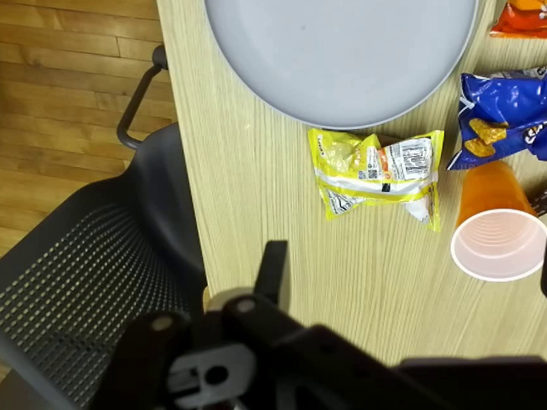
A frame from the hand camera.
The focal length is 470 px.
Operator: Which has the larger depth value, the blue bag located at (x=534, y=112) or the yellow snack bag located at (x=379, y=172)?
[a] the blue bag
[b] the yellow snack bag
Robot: b
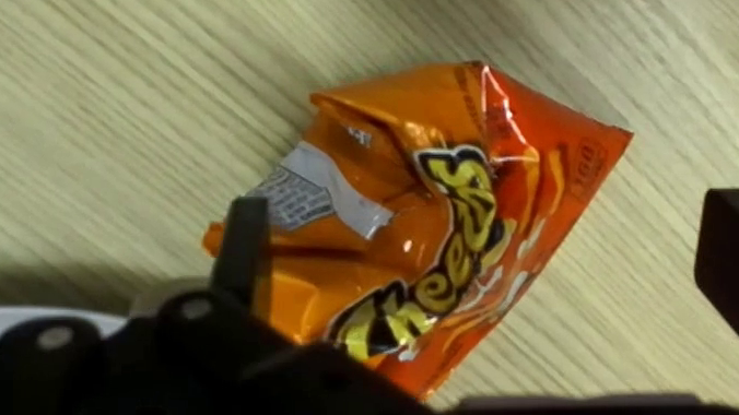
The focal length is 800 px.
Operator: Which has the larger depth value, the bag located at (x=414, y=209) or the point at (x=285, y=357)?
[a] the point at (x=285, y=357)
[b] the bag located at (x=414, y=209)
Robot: b
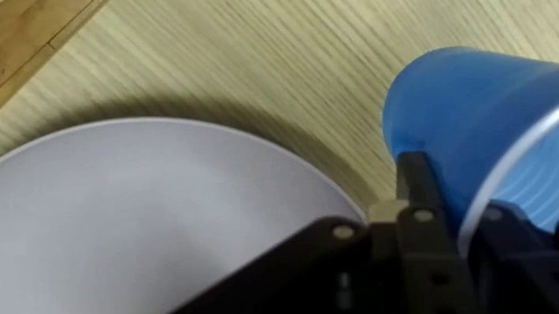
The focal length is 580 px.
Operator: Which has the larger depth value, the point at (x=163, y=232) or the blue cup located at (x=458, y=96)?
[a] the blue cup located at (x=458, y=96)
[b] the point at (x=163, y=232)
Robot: b
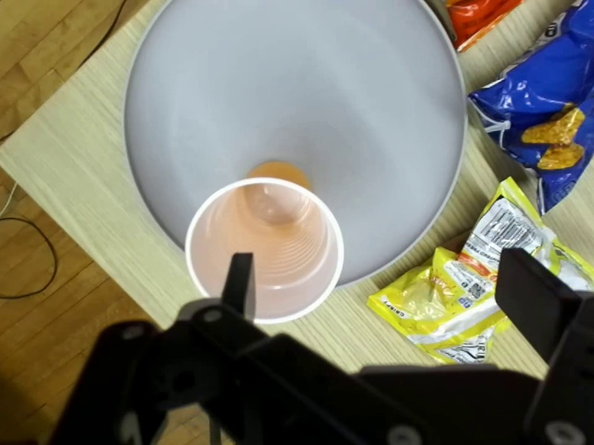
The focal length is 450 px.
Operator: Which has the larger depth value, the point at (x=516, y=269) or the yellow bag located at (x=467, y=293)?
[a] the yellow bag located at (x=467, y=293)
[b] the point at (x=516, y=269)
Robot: a
